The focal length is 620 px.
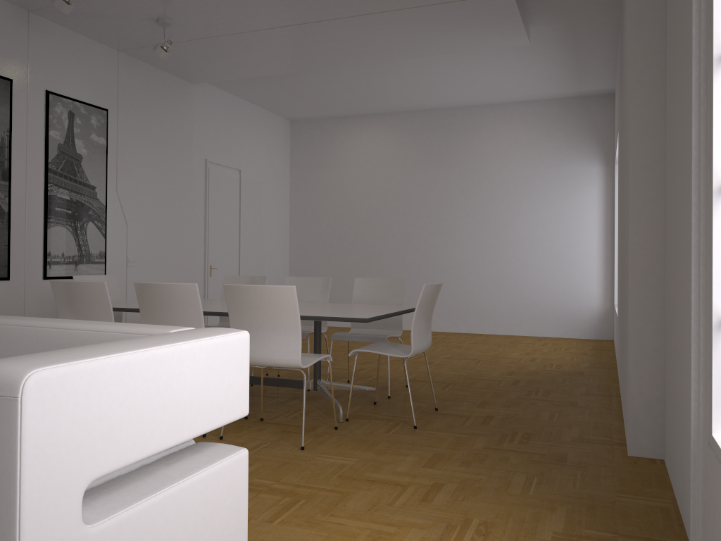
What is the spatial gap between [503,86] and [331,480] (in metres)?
6.86

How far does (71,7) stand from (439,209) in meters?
6.17

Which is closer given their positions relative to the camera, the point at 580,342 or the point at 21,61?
the point at 21,61

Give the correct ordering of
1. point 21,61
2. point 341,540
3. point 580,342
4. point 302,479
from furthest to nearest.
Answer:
1. point 580,342
2. point 21,61
3. point 302,479
4. point 341,540

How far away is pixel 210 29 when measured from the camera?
20.0 feet

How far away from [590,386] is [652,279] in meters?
2.29

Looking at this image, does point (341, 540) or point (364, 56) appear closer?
point (341, 540)

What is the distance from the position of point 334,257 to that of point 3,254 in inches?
223

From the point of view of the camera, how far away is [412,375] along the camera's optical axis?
19.3 ft

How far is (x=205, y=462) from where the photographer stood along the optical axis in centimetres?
172

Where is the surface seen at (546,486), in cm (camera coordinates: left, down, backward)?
(-89, 109, -297)

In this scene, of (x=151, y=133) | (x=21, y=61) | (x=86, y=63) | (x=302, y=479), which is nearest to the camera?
(x=302, y=479)

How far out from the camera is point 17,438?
1.14 m

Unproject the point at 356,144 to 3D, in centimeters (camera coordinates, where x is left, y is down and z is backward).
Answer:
(6, -187, -1031)

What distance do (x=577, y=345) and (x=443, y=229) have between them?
271 centimetres

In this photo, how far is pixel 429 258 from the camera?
9.83m

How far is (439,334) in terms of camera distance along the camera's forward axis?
932 cm

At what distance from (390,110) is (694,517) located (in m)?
8.54

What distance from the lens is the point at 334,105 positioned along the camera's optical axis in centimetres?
966

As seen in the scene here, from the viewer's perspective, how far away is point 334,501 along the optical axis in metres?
2.77

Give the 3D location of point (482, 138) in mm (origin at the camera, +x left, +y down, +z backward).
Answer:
(-1868, -1819, -9548)

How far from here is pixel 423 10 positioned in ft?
18.4

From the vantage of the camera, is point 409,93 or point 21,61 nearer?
point 21,61
